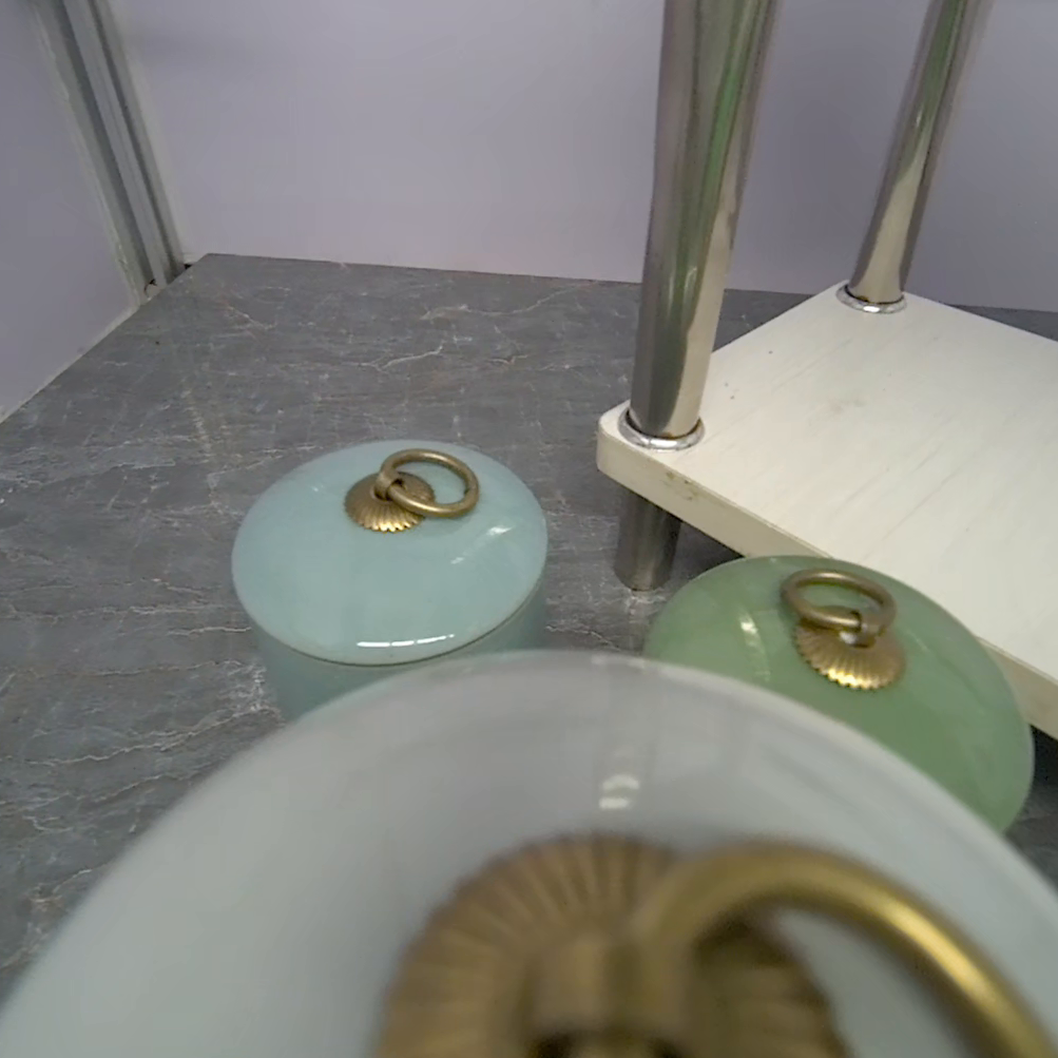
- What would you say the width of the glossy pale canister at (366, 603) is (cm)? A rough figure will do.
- 8 cm
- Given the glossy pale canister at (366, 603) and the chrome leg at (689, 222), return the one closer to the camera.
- The glossy pale canister
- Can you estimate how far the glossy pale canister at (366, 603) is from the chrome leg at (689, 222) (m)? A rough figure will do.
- 0.14 m
